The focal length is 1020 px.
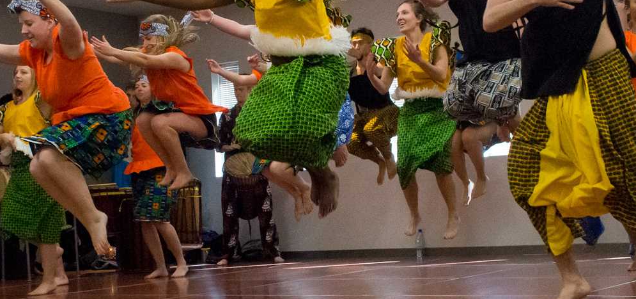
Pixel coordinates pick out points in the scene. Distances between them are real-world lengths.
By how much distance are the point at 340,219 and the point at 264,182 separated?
3.36ft

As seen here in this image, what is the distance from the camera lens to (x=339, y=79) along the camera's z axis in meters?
4.28

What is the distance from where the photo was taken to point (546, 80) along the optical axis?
3.34 metres

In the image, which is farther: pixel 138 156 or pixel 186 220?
pixel 186 220

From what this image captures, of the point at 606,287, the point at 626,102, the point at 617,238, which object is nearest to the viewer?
the point at 626,102

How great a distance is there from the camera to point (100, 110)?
5504mm

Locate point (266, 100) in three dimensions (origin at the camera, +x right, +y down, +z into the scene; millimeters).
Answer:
(-212, -204, 4204)

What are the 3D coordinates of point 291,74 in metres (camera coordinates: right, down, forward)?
(-0.11, -0.31, 4.18)

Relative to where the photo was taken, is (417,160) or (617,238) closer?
(417,160)

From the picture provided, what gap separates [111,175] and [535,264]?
242 inches

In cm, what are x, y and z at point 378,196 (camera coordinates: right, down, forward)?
(61, 48, 1044)

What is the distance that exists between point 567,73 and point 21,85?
5.83 m

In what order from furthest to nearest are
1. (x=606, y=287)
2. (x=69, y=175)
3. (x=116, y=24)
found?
(x=116, y=24), (x=69, y=175), (x=606, y=287)

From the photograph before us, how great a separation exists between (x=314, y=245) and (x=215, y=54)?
2.57 m

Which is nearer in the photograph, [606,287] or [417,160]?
[606,287]

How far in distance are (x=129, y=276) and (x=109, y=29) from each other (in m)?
4.69

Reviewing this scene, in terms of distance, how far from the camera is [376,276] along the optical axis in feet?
20.3

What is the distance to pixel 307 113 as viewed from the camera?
13.6 feet

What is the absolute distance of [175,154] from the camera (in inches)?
256

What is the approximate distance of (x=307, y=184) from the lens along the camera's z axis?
5995mm

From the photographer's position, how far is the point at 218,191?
11499mm

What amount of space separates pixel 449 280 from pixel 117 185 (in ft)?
18.4

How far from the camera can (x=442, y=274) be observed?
6.16 meters
